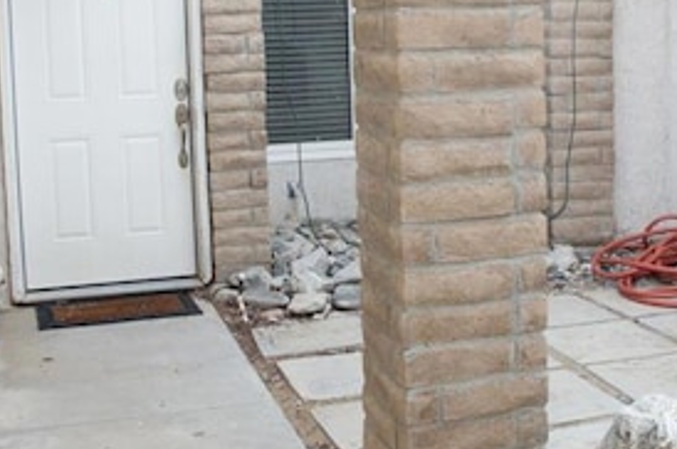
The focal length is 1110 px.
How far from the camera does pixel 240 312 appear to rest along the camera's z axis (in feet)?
19.4

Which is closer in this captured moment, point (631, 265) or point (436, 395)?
point (436, 395)

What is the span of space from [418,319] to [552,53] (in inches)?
163

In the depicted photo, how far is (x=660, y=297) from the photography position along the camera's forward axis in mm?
5860

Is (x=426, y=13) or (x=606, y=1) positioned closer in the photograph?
(x=426, y=13)

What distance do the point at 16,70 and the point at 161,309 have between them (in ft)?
4.96

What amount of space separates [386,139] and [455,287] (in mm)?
440

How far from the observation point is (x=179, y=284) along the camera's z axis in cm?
642

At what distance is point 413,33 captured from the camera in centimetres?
284

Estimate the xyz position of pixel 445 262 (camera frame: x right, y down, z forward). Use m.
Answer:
(0.29, 0.10, 2.96)

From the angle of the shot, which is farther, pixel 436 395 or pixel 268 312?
pixel 268 312

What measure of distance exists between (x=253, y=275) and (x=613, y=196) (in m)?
2.41

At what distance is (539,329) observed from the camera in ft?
10.1

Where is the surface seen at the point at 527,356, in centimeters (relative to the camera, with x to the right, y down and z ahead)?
(52, 36, 306)

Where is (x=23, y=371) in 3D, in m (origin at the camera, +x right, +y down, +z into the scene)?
(-1.38, 0.64, 5.06)

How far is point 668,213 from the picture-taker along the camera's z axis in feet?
23.0

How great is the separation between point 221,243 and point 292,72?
1.67 meters

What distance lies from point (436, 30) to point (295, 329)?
3018 millimetres

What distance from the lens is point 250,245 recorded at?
6.42m

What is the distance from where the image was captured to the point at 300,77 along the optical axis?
7.57m

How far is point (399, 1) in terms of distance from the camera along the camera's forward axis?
2816 mm
